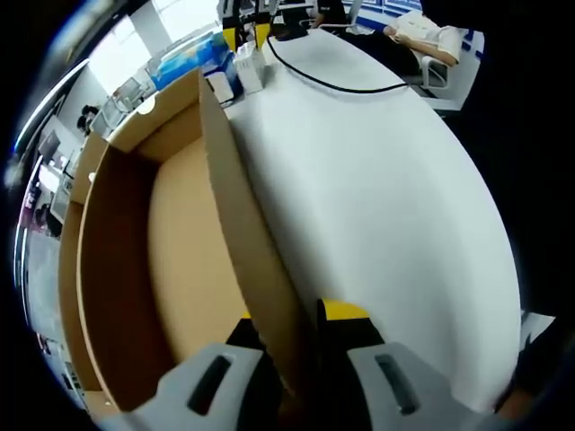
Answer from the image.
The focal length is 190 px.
**Question:** Does the spot at column 354, row 176 or the spot at column 349, row 84 sit farther from the camera?
**Answer:** the spot at column 349, row 84

**Question:** Camera distance of the spot at column 194, row 256, in centimeters?
**Answer:** 15.1 centimeters

**Question:** What is the true 3D distance from the spot at column 296, row 311 to the spot at column 354, row 176, in centimeters?
**Answer:** 11.8 centimeters

